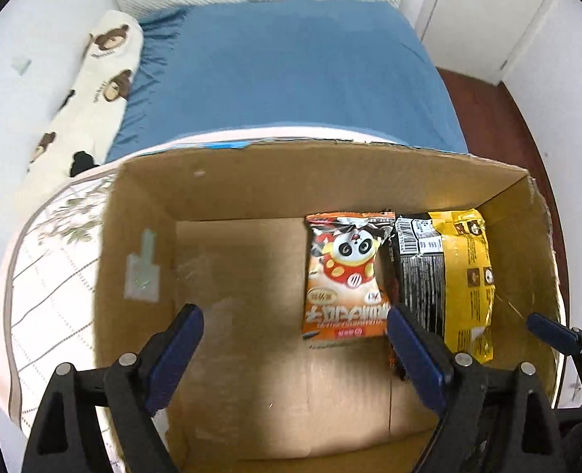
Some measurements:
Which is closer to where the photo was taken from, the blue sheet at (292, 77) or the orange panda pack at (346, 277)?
I'd say the orange panda pack.

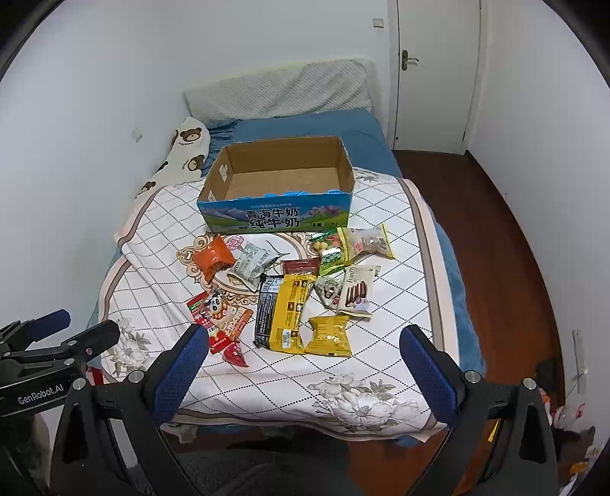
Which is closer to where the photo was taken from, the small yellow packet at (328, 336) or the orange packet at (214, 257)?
I'd say the small yellow packet.

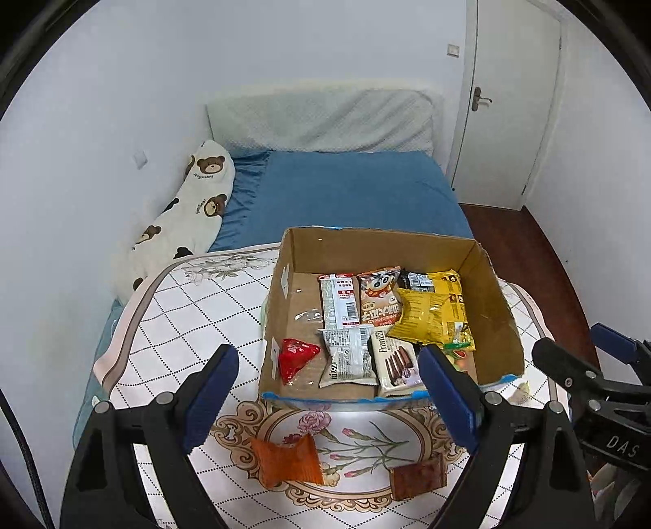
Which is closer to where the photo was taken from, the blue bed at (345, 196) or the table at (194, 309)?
I'd say the table.

